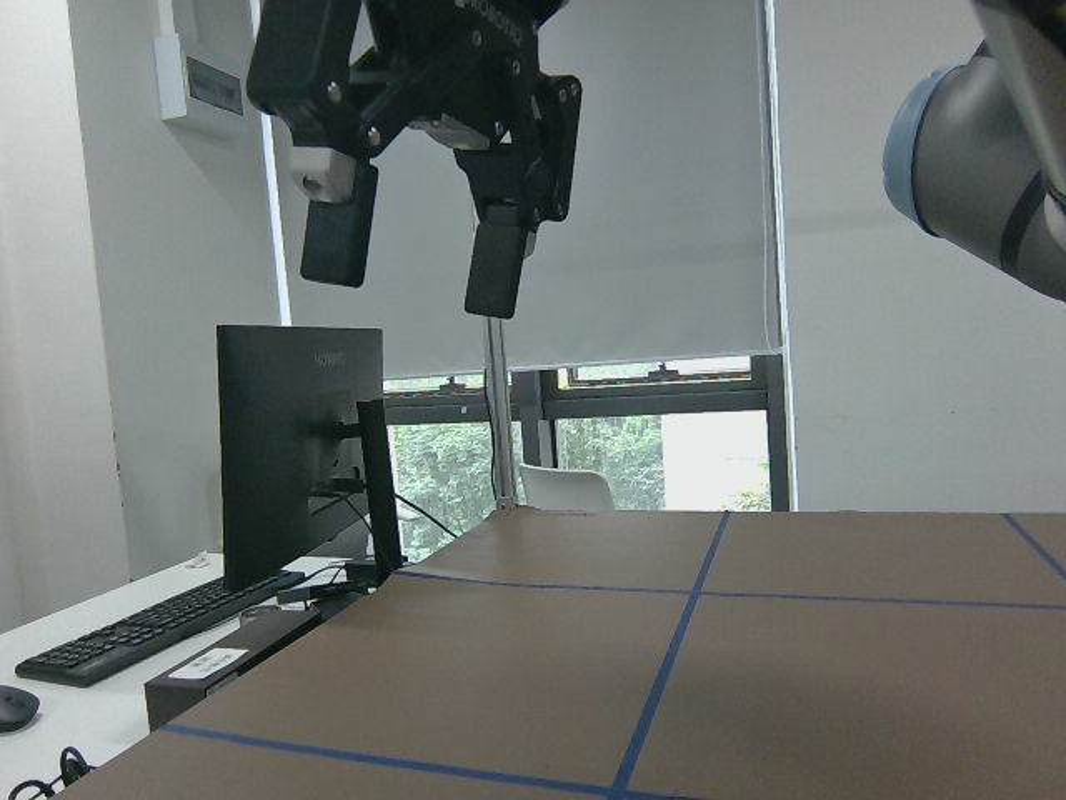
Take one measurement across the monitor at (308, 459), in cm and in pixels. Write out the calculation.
Physical size ≈ 31.2 cm
Edge pixels: (305, 328), (311, 550)
Size in pixels = √((311 - 305)² + (550 - 328)²) = 222 px
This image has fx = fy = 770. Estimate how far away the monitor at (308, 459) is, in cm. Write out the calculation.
Distance = focal length · physical size / size in pixels = 770 · 31.2 / 222 = 108.2 cm
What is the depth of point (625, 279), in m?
2.451
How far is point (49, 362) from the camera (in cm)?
207.0
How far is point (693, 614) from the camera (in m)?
0.827
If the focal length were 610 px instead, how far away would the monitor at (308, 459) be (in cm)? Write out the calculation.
Distance = focal length · physical size / size in pixels = 610 · 31.2 / 222 = 85.7 cm
